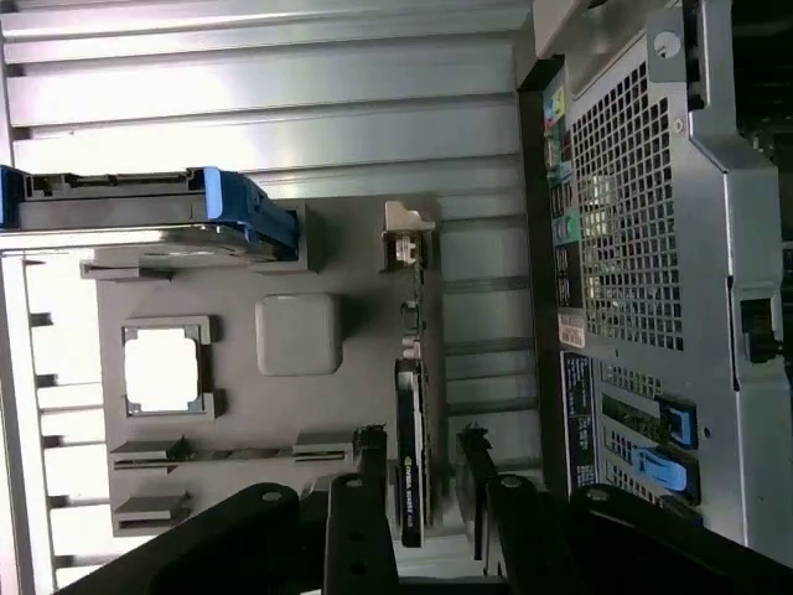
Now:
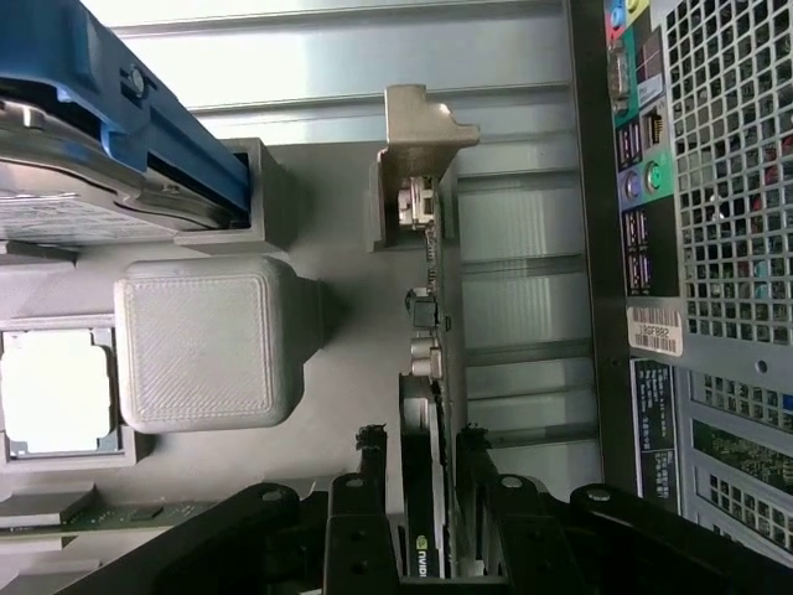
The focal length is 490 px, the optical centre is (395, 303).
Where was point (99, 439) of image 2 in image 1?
[189, 403]
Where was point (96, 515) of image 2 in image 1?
[187, 454]
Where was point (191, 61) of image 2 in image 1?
[252, 138]
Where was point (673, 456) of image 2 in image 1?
[591, 420]
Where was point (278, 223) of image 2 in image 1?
[314, 255]
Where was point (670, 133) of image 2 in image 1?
[576, 200]
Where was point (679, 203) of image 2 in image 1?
[581, 247]
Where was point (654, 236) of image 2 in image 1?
[571, 266]
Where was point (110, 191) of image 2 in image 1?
[231, 250]
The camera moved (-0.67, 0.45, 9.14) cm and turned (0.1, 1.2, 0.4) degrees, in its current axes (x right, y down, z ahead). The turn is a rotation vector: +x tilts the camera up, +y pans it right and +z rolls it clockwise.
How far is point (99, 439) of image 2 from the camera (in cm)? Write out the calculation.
Match in image 1: (189, 403)
Lens distortion: small
With the camera's turn undone = (189, 403) rotated by (-0.1, -1.2, -0.4) degrees = (177, 406)
Disparity in x = 177 - 99 = 78 px
Pixels from centre = 177 - 395 = -218 px
Depth = (focal length × move right - pixels from centre × move ahead) / disparity = (490 × (-0.67) - (-218) × 9.14) / 78 = (-328.3 - (-1992.52)) / 78 = 1664.22 / 78 = 21.3 cm
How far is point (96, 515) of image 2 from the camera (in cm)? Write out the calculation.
Match in image 1: (187, 454)
Lens distortion: small
With the camera's turn undone = (187, 454) rotated by (-0.1, -1.2, -0.4) degrees = (176, 458)
Disparity in x = 176 - 96 = 80 px
Pixels from centre = 176 - 395 = -219 px
Depth = (focal length × move right - pixels from centre × move ahead) / disparity = (490 × (-0.67) - (-219) × 9.14) / 80 = (-328.3 - (-2001.66)) / 80 = 1673.36 / 80 = 20.9 cm
